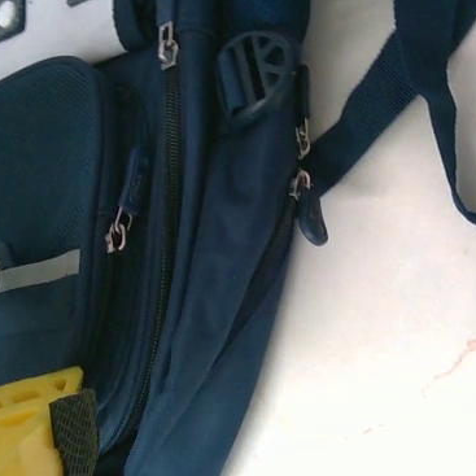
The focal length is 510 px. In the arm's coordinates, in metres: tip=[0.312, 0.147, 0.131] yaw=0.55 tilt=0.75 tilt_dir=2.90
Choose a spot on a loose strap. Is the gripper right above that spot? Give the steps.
Loose strap: pixel (439, 99)
Where the gripper would land: (470, 338)
Error right in the picture ≈ -0.008 m
Error up in the picture ≈ 0.089 m
Picture right, in the arm's axes = (cos(yaw), sin(yaw)) = (cos(0.55), sin(0.55)) = (0.853, 0.523)
Picture up, in the arm's axes = (-sin(yaw), cos(yaw)) = (-0.523, 0.853)
Move = error right · picture right + error up · picture up = -0.008 · (0.853, 0.523) + 0.089 · (-0.523, 0.853) = (-0.053, 0.072) m
New position = tip + move = (0.312, 0.147) + (-0.053, 0.072) = (0.259, 0.219) m
Distance to move = √((-0.053)² + 0.072²) = 0.089 m
Lined up (within 0.02 m)? 0.089 ≥ 0.02, so no
